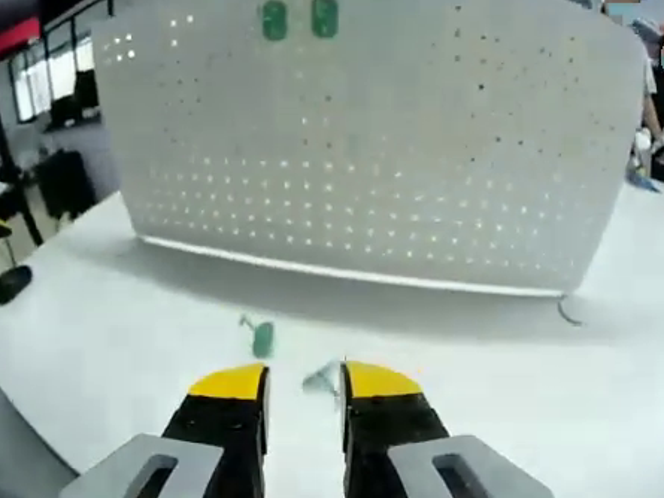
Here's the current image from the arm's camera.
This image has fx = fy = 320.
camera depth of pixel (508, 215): 33 centimeters
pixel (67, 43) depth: 274 centimeters
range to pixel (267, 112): 31 centimeters
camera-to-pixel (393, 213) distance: 36 centimeters
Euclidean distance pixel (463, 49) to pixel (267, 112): 22 centimeters
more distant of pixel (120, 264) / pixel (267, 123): pixel (120, 264)
